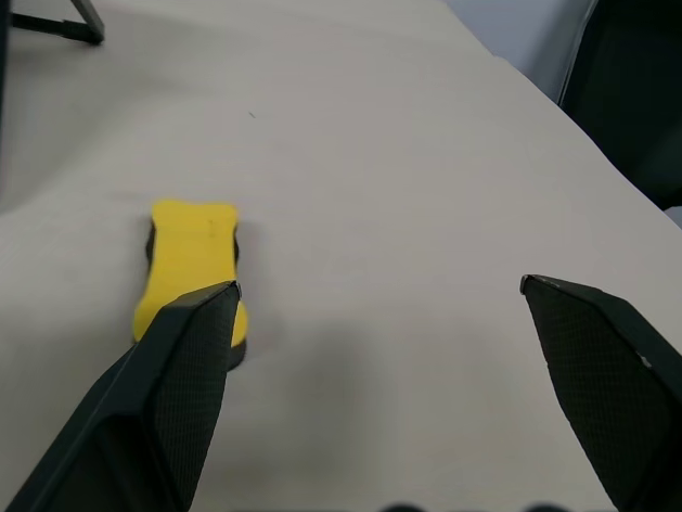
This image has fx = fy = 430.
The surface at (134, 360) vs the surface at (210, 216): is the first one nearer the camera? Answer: Yes.
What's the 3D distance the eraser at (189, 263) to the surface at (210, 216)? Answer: 25 millimetres.
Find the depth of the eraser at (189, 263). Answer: 142 millimetres.
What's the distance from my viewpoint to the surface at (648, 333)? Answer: 69 millimetres.
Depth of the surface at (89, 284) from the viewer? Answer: 145 millimetres.
